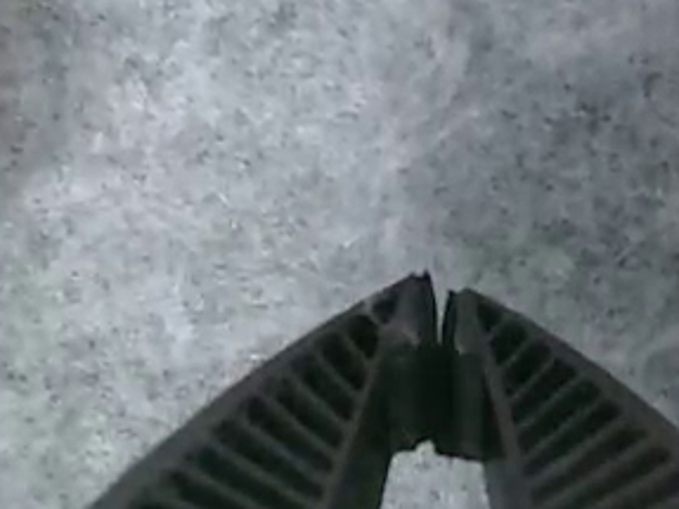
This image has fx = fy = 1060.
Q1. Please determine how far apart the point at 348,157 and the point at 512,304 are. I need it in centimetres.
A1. 3.4 cm

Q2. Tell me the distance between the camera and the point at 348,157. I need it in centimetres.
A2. 16.8 cm

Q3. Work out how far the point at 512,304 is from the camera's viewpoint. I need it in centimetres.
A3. 16.2 cm

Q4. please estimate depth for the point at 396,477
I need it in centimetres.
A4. 16.4 cm

